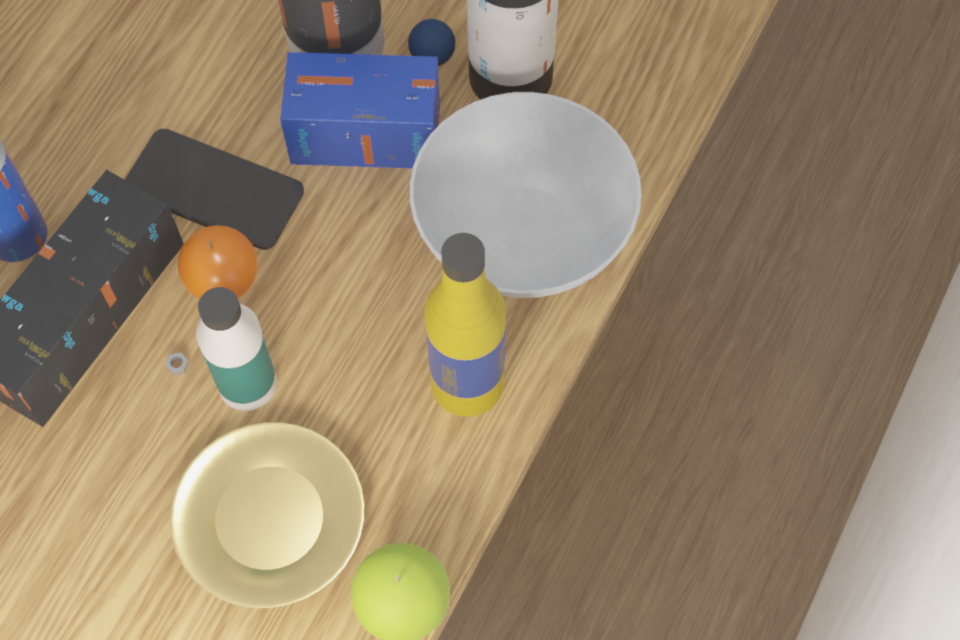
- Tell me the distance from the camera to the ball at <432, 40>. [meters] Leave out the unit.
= 1.34
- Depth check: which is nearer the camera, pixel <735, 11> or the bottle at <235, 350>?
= bottle at <235, 350>
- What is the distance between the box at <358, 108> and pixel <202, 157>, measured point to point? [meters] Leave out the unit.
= 0.16
